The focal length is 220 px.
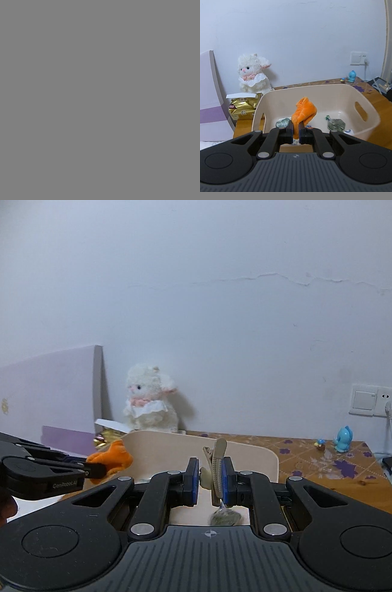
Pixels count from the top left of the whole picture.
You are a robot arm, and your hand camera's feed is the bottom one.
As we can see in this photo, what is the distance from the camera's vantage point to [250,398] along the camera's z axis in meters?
0.633

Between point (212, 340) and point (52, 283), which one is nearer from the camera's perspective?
point (212, 340)

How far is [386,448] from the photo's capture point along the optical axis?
52.6cm

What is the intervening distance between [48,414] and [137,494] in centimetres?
92.9

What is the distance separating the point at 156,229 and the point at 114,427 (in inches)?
24.01

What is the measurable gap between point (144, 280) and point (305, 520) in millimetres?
719

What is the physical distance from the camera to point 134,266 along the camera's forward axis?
61.9 cm

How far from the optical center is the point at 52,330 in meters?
0.789

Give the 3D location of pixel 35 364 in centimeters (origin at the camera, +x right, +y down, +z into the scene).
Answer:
(-70.5, -15.0, 80.3)

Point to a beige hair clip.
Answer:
(218, 459)

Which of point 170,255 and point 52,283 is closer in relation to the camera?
point 170,255

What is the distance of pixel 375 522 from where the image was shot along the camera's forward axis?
0.045 metres

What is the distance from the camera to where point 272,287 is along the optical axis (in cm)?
52.7

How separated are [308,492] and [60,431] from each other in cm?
92.3

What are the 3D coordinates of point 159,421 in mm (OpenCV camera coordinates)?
(-99, 68, 602)

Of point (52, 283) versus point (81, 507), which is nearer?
point (81, 507)

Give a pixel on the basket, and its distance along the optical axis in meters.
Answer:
(248,450), 0.372 meters

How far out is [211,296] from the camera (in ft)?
1.916

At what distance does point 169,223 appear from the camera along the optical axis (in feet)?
1.801
